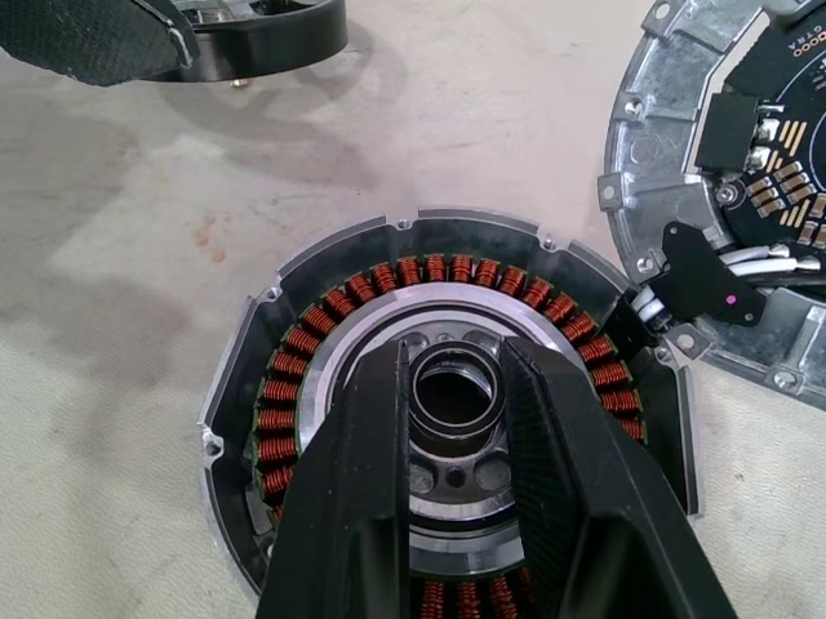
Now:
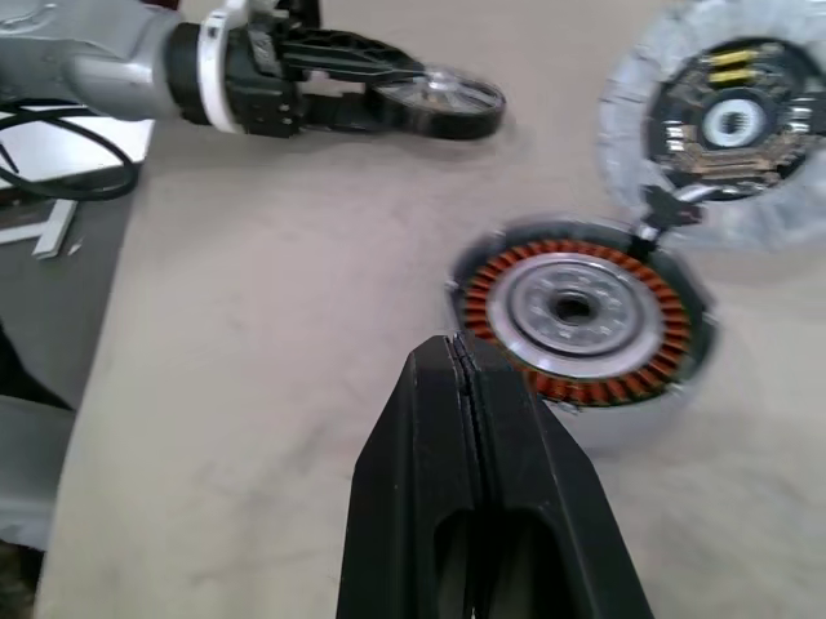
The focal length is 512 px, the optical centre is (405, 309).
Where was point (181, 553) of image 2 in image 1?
out of view
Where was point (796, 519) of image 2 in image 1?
out of view
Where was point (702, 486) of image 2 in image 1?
out of view
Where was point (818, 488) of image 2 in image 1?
out of view
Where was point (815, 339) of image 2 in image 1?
out of view
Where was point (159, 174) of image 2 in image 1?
out of view
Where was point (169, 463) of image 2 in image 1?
out of view
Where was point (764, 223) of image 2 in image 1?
out of view
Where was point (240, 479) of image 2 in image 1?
out of view
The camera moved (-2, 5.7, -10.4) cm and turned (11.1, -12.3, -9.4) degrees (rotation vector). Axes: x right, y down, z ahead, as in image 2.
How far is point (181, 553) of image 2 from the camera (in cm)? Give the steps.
In image 1: out of view, so can't triangulate
Depth by eye ≈ 15.7 cm
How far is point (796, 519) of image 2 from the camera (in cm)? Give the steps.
In image 1: out of view, so can't triangulate
Depth by eye ≈ 14.7 cm
